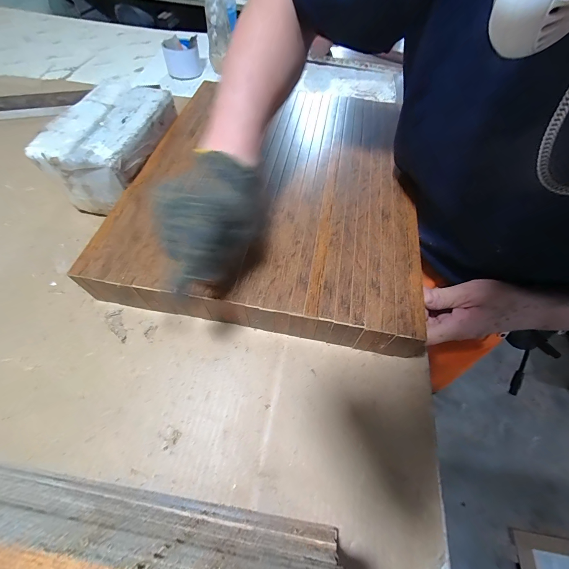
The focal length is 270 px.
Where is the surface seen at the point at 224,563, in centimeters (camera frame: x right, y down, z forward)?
(-3.2, 15.1, 14.8)

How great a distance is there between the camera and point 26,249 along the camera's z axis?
15.34 inches

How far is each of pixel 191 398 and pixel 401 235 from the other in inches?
12.18

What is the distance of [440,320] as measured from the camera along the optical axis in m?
0.311

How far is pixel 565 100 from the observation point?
158 millimetres

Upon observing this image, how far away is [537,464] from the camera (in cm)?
102.1

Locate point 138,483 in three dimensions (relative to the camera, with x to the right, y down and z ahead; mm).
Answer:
(-136, 184, 252)

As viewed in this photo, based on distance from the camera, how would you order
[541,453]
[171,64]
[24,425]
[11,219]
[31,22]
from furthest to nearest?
[541,453] > [31,22] > [171,64] > [11,219] > [24,425]

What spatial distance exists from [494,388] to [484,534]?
51.2cm

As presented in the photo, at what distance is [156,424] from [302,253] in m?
0.240

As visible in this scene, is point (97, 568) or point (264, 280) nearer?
point (97, 568)

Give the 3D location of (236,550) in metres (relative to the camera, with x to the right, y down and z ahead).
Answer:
(-0.030, 0.168, 0.171)

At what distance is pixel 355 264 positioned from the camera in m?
0.313

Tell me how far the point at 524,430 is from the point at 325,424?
1284 millimetres

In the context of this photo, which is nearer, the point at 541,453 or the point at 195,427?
the point at 195,427

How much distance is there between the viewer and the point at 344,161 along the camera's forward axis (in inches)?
16.21

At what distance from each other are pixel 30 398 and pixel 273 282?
285 millimetres

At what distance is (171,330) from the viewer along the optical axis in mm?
331

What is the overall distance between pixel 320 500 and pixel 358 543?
1.65 inches

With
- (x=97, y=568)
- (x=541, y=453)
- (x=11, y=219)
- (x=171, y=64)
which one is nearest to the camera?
(x=97, y=568)

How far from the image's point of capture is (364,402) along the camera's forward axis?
296 mm

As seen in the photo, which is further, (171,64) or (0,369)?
(171,64)

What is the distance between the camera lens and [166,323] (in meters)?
0.336
